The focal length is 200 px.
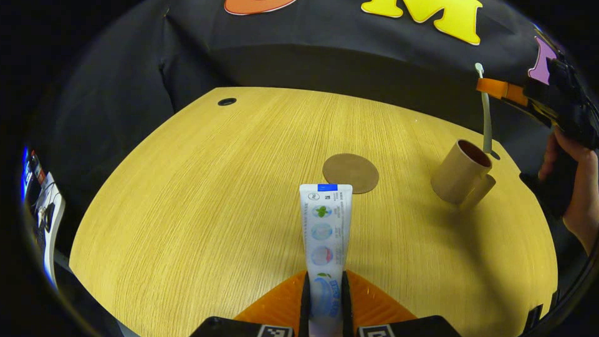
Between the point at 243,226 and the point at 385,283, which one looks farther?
the point at 243,226

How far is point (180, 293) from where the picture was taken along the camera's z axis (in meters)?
0.160

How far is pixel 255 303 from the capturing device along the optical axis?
0.284 ft

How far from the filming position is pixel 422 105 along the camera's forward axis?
511 mm

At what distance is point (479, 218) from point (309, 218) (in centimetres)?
33.6

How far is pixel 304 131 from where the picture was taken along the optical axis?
0.407 metres

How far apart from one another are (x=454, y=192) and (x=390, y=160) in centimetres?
13.6

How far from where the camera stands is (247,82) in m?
0.594

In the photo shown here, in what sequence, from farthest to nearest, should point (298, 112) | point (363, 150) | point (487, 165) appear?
point (298, 112)
point (363, 150)
point (487, 165)

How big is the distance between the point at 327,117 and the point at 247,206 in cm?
31.1

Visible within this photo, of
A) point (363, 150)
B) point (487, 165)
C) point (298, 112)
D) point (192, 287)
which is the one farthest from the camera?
point (298, 112)

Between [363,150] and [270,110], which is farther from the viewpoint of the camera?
[270,110]

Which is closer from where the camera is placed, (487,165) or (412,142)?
(487,165)

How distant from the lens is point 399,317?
0.200 ft

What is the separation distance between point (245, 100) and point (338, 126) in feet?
0.936

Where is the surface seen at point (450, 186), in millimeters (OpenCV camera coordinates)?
(240, 25, 251)

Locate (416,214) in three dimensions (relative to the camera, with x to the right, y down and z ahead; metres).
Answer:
(0.172, 0.073, 0.250)

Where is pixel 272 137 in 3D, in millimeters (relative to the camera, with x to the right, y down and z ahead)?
(-53, -69, 385)

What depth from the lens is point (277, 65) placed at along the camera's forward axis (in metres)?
0.534

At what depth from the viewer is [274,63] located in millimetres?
530

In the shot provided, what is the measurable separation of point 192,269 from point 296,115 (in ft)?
1.326

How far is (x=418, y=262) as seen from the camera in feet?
0.630

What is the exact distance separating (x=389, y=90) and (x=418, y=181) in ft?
1.193
